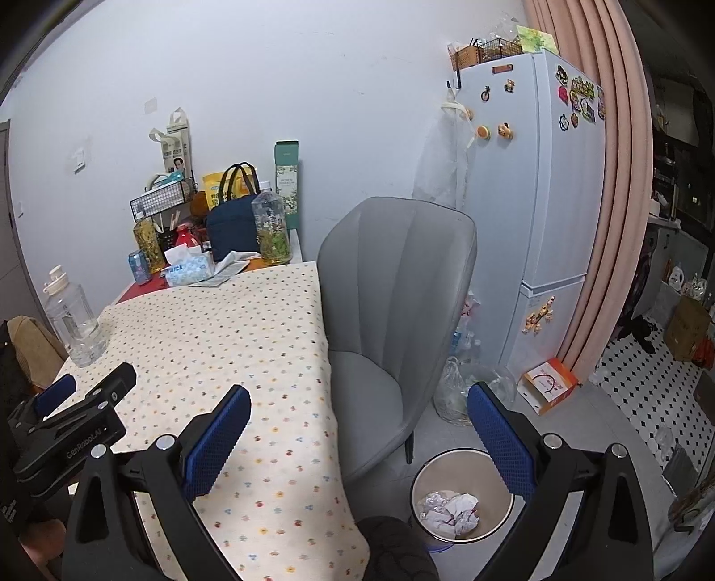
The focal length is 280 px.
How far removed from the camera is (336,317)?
824 mm

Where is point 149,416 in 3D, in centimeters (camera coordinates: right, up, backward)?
(-31.5, -16.7, -30.4)

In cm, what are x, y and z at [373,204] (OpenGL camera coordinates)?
(4.7, 28.8, -73.8)

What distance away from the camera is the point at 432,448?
967 millimetres

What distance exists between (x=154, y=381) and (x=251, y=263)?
0.475 metres

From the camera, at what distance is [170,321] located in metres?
0.521

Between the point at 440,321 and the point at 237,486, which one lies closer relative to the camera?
the point at 237,486

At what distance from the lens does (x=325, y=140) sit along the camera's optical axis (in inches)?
37.46

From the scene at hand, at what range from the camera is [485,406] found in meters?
0.093

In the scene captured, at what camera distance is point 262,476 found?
249 mm

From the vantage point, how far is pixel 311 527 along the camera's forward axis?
0.658 ft

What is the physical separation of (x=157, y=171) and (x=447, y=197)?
4.190 feet

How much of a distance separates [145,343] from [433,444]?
3.425 feet

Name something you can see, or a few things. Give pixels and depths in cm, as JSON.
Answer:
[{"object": "bin", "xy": [499, 519], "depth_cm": 41.0}]

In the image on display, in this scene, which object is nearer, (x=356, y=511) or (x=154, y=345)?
(x=154, y=345)

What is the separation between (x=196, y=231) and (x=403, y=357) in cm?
85.6

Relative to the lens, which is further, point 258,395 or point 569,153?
point 569,153

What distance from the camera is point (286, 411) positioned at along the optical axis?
1.076ft
